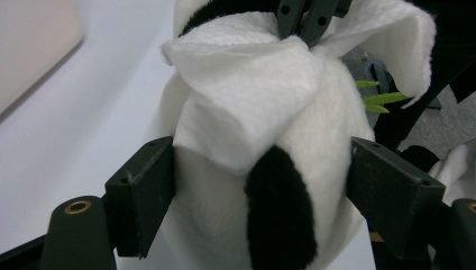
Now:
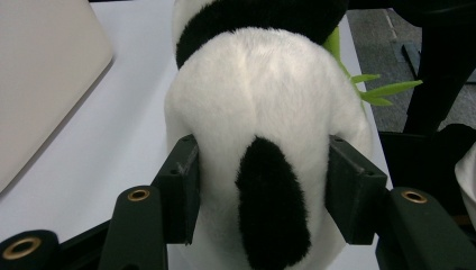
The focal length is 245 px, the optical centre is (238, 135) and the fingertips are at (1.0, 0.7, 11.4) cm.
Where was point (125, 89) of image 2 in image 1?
[94, 75]
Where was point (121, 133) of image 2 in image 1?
[85, 124]
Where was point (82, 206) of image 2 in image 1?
[28, 208]
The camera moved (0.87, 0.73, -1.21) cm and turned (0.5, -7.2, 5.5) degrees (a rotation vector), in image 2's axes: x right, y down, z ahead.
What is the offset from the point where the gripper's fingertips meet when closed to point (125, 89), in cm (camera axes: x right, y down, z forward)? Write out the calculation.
Match in image 1: (94, 75)
Lens distortion: small
With the camera's turn undone = (94, 75) rotated by (-0.5, 7.2, -5.5) degrees = (128, 93)
Shift in y = 93 - 89 = 4 px, too small to triangulate
Depth by eye ≈ 29.8 cm
Right of the camera ≈ -13.9 cm
Down from the camera ≈ -5.6 cm
From the fingertips = (right, down, depth) - fingertips = (-13.9, -5.6, 29.8) - (1.0, 0.7, 11.4) = (-14.9, -6.3, 18.4) cm
Between the fingers? no
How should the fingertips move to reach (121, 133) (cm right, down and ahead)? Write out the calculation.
Match in image 1: (85, 124)
Lens distortion: small
With the camera's turn undone = (85, 124) rotated by (-0.5, 7.2, -5.5) degrees = (125, 139)
Shift in y = 139 - 133 = 6 px, too small to triangulate
Depth by eye ≈ 25.6 cm
Right of the camera = (x - centre x) × depth / focal length = (121 - 238) × 25.6 / 245 = -12.2 cm
Down from the camera = (y - centre y) × depth / focal length = (133 - 135) × 25.6 / 245 = -0.2 cm
From the fingertips = (right, down, depth) - fingertips = (-12.2, -0.2, 25.6) - (1.0, 0.7, 11.4) = (-13.2, -0.9, 14.2) cm
Between the fingers? no
